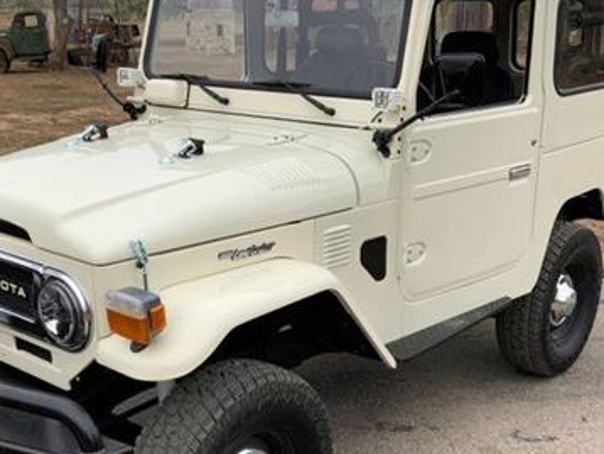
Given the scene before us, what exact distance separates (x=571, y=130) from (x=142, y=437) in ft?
9.47

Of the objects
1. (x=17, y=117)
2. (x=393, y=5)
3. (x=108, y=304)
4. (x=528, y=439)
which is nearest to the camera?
(x=108, y=304)

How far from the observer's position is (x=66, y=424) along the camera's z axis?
107 inches

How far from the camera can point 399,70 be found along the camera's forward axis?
3686 mm

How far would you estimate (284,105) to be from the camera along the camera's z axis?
12.9 feet

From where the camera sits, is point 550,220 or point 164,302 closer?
point 164,302

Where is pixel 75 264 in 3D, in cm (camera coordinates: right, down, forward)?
(-71, 12, 286)

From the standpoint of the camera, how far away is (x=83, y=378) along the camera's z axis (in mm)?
3154

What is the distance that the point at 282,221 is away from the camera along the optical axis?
3.28 metres

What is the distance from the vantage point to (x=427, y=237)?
154 inches

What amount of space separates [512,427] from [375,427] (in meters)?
0.68

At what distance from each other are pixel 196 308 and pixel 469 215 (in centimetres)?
167

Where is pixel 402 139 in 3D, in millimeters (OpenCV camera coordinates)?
(396, -345, 3684)

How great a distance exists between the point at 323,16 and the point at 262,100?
435 millimetres

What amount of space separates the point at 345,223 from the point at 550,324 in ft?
6.55

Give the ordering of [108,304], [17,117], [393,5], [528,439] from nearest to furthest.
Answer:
[108,304], [393,5], [528,439], [17,117]

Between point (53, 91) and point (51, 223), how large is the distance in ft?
67.3

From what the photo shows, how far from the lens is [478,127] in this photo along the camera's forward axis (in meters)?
4.05

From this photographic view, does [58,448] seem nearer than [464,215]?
Yes

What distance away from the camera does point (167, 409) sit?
2.88 m

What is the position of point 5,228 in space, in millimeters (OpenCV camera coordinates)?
(-1014, 6, 3144)

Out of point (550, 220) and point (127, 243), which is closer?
point (127, 243)

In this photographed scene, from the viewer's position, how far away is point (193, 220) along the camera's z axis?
3.02 m
